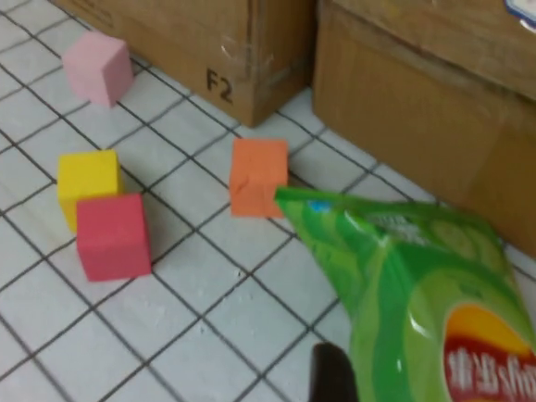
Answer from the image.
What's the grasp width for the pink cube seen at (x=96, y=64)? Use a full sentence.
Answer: To grasp the pink cube seen at (x=96, y=64), the gripper must open about 5 centimetres.
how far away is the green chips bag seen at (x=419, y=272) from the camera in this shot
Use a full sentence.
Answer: From the lens, the green chips bag seen at (x=419, y=272) is about 24 centimetres away.
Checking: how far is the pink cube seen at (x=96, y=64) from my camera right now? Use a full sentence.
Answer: The pink cube seen at (x=96, y=64) is at a depth of 38 centimetres.
